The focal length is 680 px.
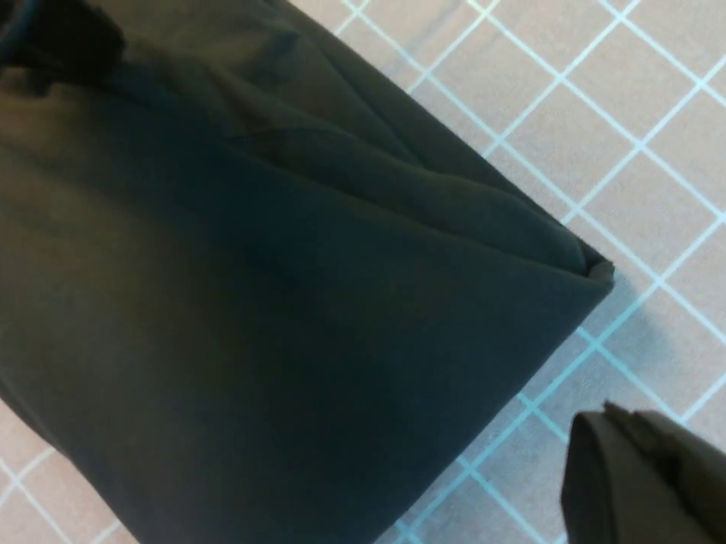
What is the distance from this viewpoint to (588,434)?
0.100 meters

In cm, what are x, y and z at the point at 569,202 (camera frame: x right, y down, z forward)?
(9.4, -3.2, 31.5)

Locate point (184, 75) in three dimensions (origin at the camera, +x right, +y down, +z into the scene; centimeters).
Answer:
(-8.4, -9.3, 32.7)

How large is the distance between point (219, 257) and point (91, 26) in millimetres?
115

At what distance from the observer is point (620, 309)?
30.6cm

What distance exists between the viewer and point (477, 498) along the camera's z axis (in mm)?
304

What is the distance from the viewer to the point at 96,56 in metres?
0.320

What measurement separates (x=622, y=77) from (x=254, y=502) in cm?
25.4

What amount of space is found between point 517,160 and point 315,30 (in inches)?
4.48

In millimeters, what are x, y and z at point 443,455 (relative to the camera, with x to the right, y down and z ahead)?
(34, 78, 291)

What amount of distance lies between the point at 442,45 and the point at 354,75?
5.1 cm

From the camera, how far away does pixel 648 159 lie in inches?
12.26

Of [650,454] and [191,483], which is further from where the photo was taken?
[191,483]

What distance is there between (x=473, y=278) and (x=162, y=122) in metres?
0.161

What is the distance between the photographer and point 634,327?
11.95 inches

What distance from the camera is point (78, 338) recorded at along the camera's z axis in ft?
1.039

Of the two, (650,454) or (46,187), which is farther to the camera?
(46,187)

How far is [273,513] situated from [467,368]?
10.7 centimetres

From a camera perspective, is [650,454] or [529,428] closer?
[650,454]

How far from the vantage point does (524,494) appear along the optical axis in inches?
11.86

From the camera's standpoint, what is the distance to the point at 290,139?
0.310m
